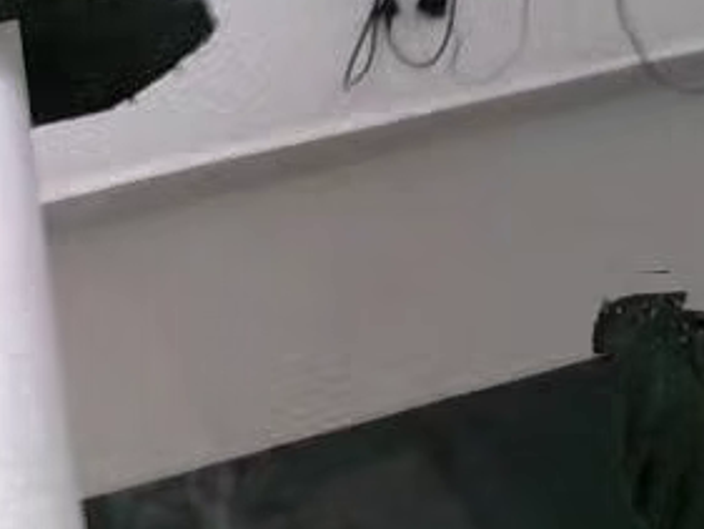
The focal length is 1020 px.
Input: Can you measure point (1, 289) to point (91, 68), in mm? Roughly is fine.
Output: About 70mm.
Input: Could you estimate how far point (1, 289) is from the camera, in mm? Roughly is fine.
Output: Maybe 154mm.
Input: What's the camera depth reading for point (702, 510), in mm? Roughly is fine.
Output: It's about 86mm away.
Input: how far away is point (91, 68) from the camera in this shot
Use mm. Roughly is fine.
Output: That's 208mm.
